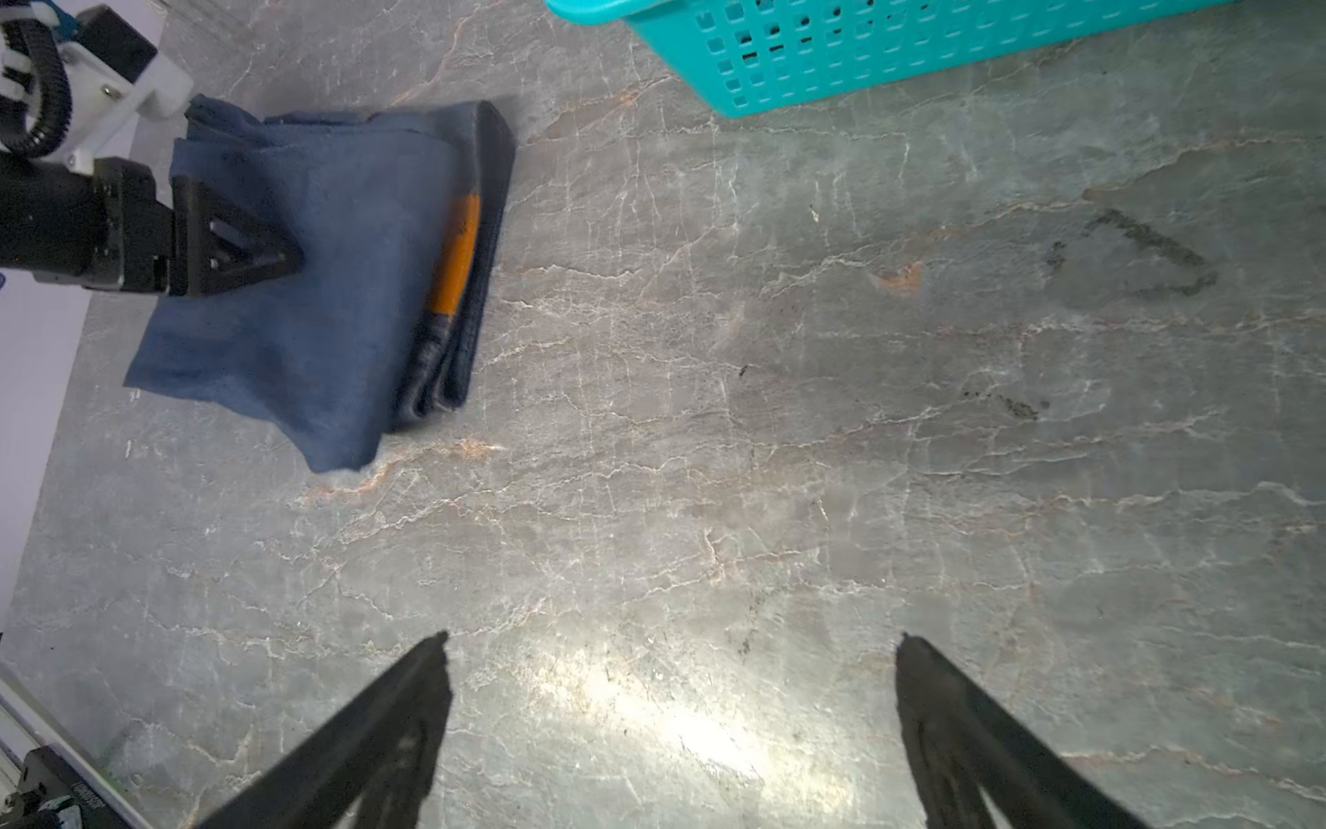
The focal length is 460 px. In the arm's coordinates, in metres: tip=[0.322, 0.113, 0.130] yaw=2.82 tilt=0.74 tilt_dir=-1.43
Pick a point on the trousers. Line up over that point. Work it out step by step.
Trousers: pixel (322, 287)
Where the gripper would land: (763, 573)
Offset right in the image: about -0.264 m
Offset up in the image: about 0.151 m
Image right, in the arm's axes = (cos(yaw), sin(yaw)) = (cos(2.82), sin(2.82)) = (-0.949, 0.316)
Image up, in the arm's axes = (-sin(yaw), cos(yaw)) = (-0.316, -0.949)
Move = offset right * image right + offset up * image up = -0.264 * (-0.949, 0.316) + 0.151 * (-0.316, -0.949) = (0.203, -0.227) m
Target = tip + move = (0.322, 0.113) + (0.203, -0.227) = (0.525, -0.114) m
Length of the move = sqrt(0.203^2 + (-0.227)^2) = 0.305 m
Lined up before moving (within 0.02 m)? 0.305 >= 0.02, so no
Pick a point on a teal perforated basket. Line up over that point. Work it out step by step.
Teal perforated basket: pixel (861, 57)
Where the gripper would land: (763, 573)
Offset right in the image: about 0.053 m
Offset up in the image: about 0.194 m
Image right, in the arm's axes = (cos(yaw), sin(yaw)) = (cos(2.82), sin(2.82)) = (-0.949, 0.316)
Image up, in the arm's axes = (-sin(yaw), cos(yaw)) = (-0.316, -0.949)
Move = offset right * image right + offset up * image up = 0.053 * (-0.949, 0.316) + 0.194 * (-0.316, -0.949) = (-0.112, -0.167) m
Target = tip + move = (0.322, 0.113) + (-0.112, -0.167) = (0.210, -0.054) m
Length of the move = sqrt((-0.112)^2 + (-0.167)^2) = 0.201 m
Lined up before moving (within 0.02 m)? 0.201 >= 0.02, so no
